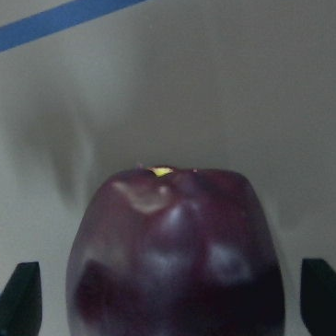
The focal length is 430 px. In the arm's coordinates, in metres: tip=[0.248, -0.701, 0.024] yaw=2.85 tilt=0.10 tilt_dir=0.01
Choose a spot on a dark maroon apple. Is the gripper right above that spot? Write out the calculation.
Dark maroon apple: pixel (174, 253)
Going straight down, the gripper lands at: (168, 269)
Error right in the image ≈ 0.003 m
Error up in the image ≈ 0.014 m
Image right, in the arm's axes = (cos(yaw), sin(yaw)) = (cos(2.85), sin(2.85)) = (-0.958, 0.287)
Image up, in the arm's axes = (-sin(yaw), cos(yaw)) = (-0.287, -0.958)
Move = error right × image right + error up × image up = 0.003 × (-0.958, 0.287) + 0.014 × (-0.287, -0.958) = (-0.007, -0.013) m
Target = tip + move = (0.248, -0.701) + (-0.007, -0.013) = (0.241, -0.714) m
Distance to move = √((-0.007)² + (-0.013)²) = 0.015 m
Lined up (within 0.02 m)? 0.015 < 0.02, so yes
